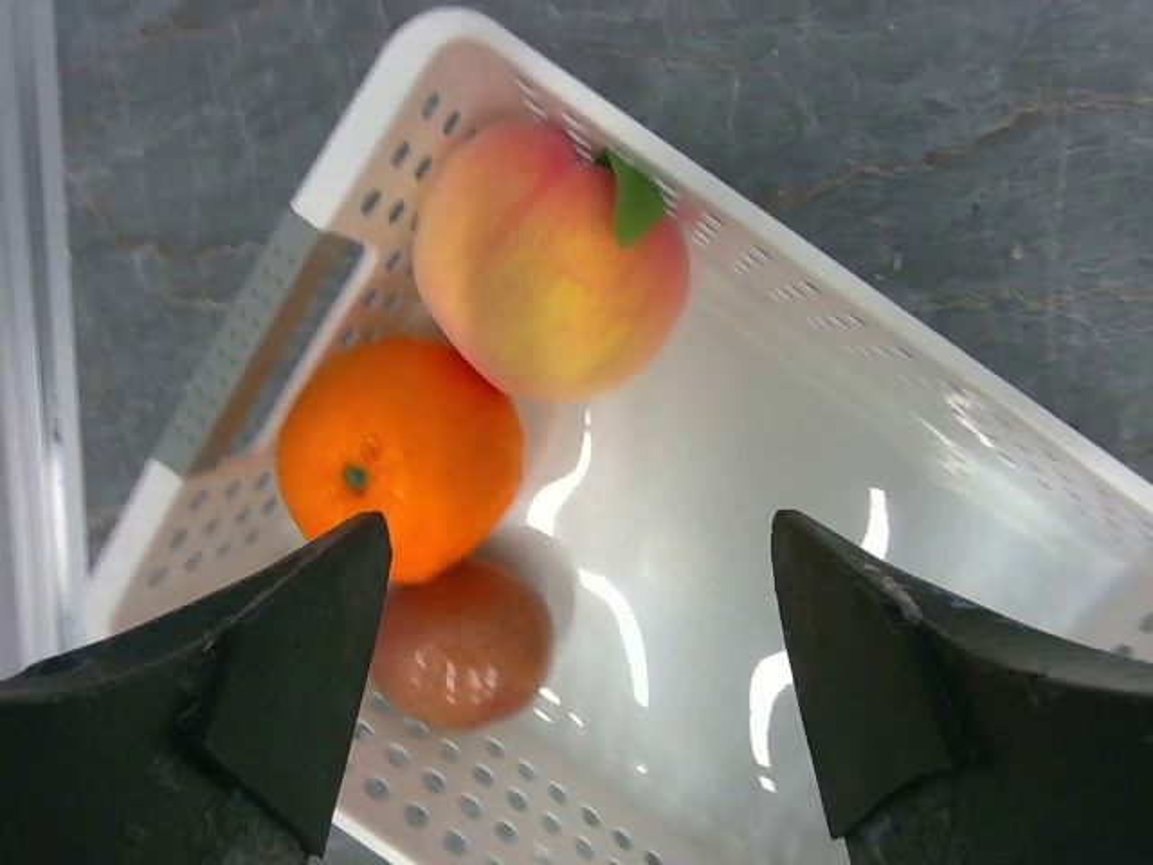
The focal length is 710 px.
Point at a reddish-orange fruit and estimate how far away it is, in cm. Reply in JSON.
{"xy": [462, 658], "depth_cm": 22.7}
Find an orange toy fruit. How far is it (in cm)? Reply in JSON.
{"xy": [393, 431], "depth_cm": 19.5}
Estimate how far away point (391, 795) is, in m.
0.22
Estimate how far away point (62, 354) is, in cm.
28.2
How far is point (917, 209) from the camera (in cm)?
23.6
